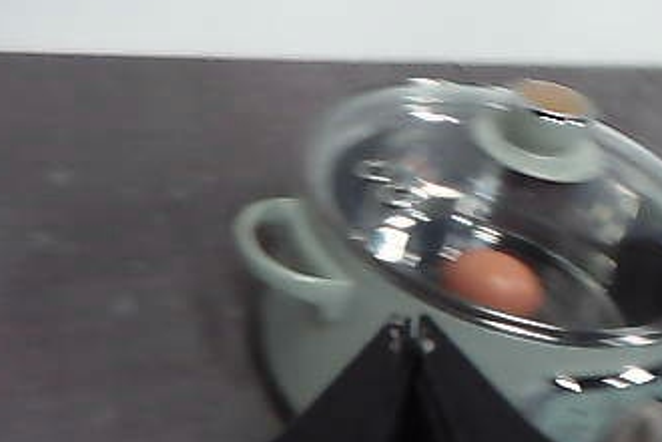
Tell me the sideways distance I'd have to cover to line up with the brown egg. Measure in cm. Return JSON. Count right as positive.
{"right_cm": 4.9}
Given the gripper's current pointing direction, how far ahead of the fingertips is the brown egg in cm? Return JSON.
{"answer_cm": 34.2}
